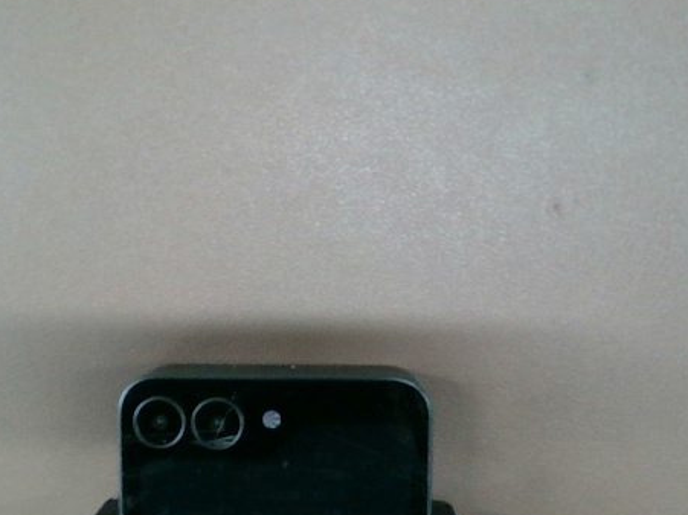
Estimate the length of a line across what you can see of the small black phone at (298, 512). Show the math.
Physical size ≈ 6.9 cm
Endpoints: (122, 512), (429, 512)
Size in pixels = 429 - 122 = 307 px
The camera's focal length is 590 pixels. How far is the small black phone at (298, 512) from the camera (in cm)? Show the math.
Depth = focal length * physical size / size in pixels = 590 * 6.9 / 307 = 13.3 cm
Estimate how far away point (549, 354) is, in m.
0.14
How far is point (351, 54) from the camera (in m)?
0.14
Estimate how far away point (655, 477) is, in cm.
14.2
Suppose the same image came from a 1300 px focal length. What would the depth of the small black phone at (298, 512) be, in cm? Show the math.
Depth = focal length * physical size / size in pixels = 1300 * 6.9 / 307 = 29.2 cm
